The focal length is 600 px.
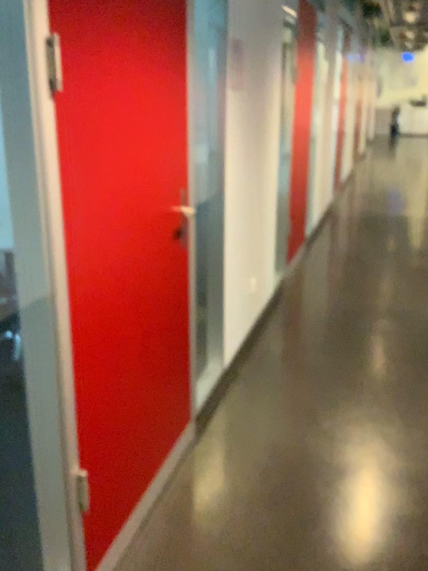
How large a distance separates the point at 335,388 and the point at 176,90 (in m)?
1.75

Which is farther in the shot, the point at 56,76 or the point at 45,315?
the point at 45,315

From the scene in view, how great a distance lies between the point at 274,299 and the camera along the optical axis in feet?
13.5

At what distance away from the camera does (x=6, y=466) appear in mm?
2554

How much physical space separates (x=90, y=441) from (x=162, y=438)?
2.09 feet

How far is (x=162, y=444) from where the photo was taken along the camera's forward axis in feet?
7.60

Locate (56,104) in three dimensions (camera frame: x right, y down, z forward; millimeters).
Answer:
(-368, -425, 1396)

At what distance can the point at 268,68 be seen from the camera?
3.30 meters

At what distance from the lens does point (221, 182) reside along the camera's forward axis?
291 centimetres

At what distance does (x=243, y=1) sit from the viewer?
296 centimetres

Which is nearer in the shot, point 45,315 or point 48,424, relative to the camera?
point 45,315

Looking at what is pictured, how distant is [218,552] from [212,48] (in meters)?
2.01

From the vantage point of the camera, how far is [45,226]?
1416mm

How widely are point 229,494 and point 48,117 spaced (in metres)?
1.58

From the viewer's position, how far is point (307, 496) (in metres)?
2.33

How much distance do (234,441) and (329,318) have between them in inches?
56.8

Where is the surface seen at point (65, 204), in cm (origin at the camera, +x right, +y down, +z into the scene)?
(-37, -20, 147)

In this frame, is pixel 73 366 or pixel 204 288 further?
pixel 204 288

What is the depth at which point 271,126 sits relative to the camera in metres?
3.53

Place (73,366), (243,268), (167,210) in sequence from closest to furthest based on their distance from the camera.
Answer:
1. (73,366)
2. (167,210)
3. (243,268)

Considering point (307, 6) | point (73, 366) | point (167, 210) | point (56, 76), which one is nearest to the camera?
point (56, 76)

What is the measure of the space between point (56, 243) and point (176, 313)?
3.09 ft

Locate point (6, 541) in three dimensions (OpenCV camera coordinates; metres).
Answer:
(-0.73, 0.90, 2.17)
